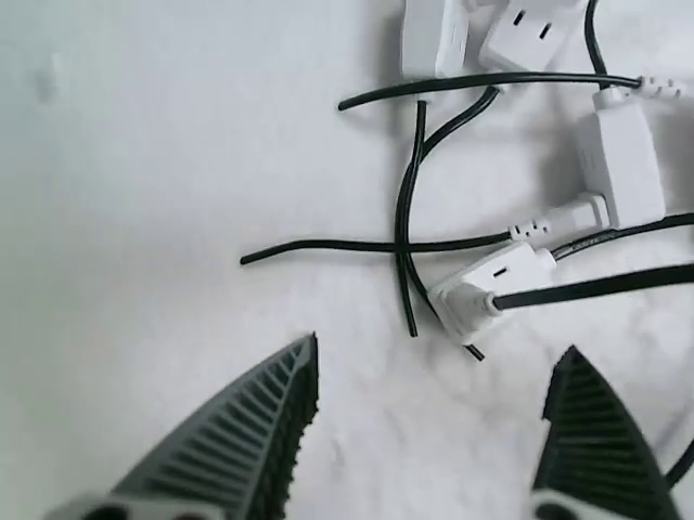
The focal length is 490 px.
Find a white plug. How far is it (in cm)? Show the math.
Pixel: (518, 268)
Endpoints: (442, 322), (547, 252)
Span in the image = √((547 − 442)² + (322 − 252)²) = 126 px
Real span ≈ 5.6 cm
Distance from the camera = focal length × real span / span in the image = 490 × 5.6 / 126 = 21.8 cm
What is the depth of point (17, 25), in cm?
24.3
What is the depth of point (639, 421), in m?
0.229
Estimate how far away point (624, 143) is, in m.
0.190
